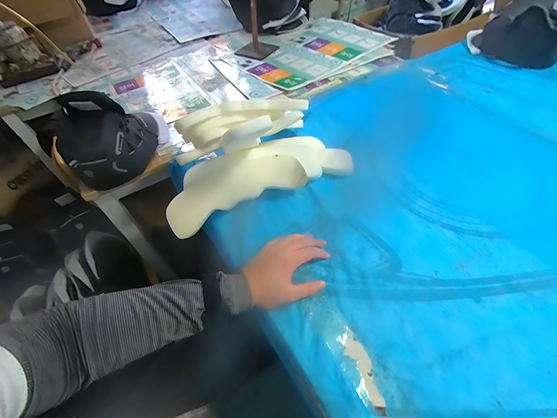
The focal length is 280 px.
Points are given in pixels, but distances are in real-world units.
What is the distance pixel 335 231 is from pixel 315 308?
146 mm

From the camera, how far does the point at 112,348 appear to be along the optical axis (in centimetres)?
32.8

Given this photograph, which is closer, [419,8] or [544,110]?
[544,110]

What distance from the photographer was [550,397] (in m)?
0.33

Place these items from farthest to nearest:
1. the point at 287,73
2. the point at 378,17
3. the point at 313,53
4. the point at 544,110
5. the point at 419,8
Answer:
1. the point at 378,17
2. the point at 419,8
3. the point at 313,53
4. the point at 287,73
5. the point at 544,110

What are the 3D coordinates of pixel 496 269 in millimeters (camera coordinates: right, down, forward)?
(341, 95, 433)

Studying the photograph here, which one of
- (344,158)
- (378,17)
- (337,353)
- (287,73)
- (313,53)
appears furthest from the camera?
(378,17)

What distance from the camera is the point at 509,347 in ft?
1.19

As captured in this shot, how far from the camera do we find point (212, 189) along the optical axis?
20.50 inches

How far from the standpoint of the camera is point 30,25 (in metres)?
0.79

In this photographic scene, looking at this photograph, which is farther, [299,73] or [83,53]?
[83,53]

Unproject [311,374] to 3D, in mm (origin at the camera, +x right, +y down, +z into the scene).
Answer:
(43, 213, 356)

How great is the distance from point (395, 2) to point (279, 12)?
864mm

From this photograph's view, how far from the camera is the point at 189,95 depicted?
0.87 metres

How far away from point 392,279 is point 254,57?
0.93 meters

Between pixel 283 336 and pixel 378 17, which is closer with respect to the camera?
pixel 283 336

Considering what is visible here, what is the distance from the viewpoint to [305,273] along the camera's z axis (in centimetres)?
45.2

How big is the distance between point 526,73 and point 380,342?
92.7 cm

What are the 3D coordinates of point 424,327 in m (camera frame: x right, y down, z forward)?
(0.204, 0.166, 0.388)

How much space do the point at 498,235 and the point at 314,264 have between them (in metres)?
0.32

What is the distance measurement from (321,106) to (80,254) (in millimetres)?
774

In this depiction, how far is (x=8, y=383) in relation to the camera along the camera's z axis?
24.8 cm

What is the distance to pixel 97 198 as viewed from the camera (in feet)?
2.02
